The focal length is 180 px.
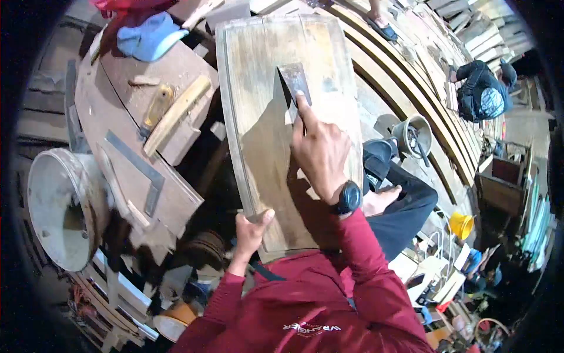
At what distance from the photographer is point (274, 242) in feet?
1.302

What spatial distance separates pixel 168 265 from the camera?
654 millimetres

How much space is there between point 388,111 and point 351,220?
3.838 ft

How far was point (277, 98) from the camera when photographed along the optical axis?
0.312 metres

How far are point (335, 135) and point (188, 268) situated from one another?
916 mm

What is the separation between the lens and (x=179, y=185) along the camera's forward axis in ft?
1.079

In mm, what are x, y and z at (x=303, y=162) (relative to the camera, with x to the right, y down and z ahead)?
(22, -16, 269)

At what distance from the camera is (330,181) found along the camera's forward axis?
27.2cm

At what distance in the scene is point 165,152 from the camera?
314mm

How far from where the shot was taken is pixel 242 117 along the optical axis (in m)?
0.311

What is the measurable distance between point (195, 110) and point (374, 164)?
494mm

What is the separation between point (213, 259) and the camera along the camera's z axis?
83.3 centimetres

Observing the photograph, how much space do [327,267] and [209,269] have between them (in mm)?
746

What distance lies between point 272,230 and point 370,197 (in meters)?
0.331

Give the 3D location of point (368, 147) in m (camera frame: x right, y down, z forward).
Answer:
(0.237, -0.076, 0.496)

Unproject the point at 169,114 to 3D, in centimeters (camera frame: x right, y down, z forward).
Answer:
(-23.3, -11.5, 28.3)

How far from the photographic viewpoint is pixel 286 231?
0.391 metres
